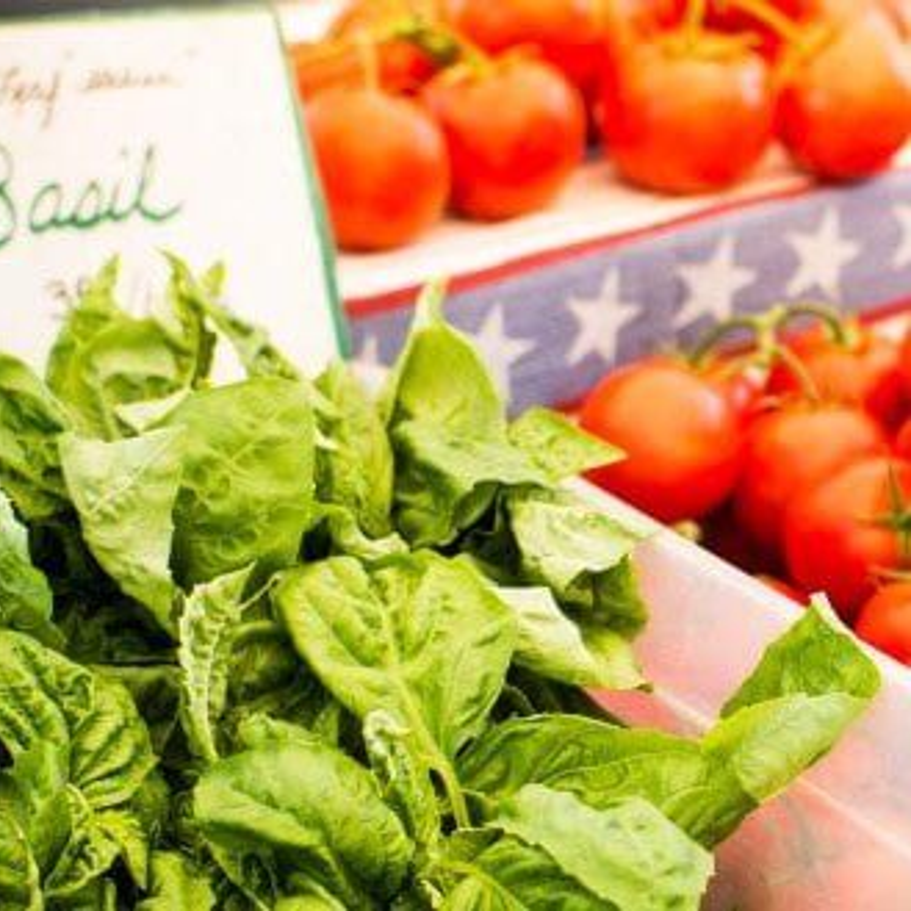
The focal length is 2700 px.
The estimated depth of the red tomato at pixel 688,112 from the camera is 111.6cm.
In camera coordinates, the basil leaf at pixel 402,641 has a depth of 78.6cm.
Of the tomato on vine at pixel 508,131 and the green leaf at pixel 607,771, the camera is closer to the green leaf.
The camera's distance to the spot at pixel 701,472 is greater than its distance to the spot at pixel 1,394 by 18.0cm.
The tomato on vine at pixel 508,131 and the green leaf at pixel 607,771 sit about 38.9cm from each other.
In this image, the depth of the spot at pixel 533,546 is roughly 82.3cm.
The distance from the camera to the spot at pixel 447,632 is 78.3cm.
